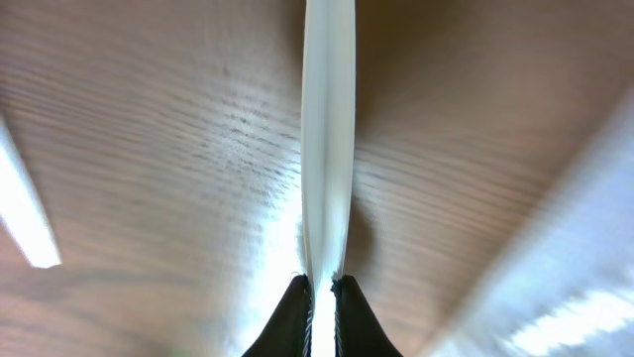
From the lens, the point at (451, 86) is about 0.122 m away.
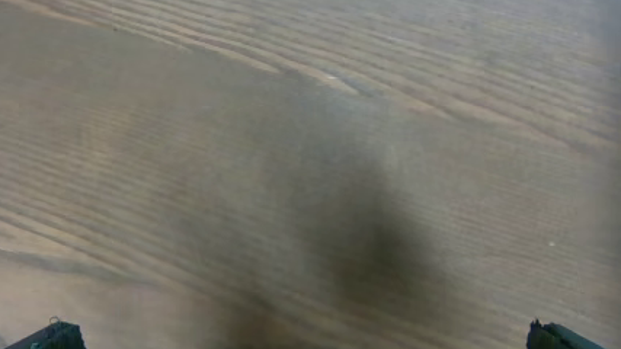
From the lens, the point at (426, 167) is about 0.326 m away.
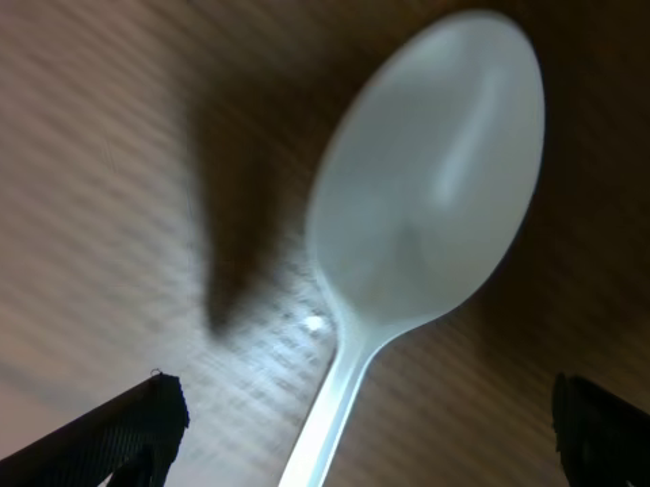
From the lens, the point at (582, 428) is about 0.079 m away.
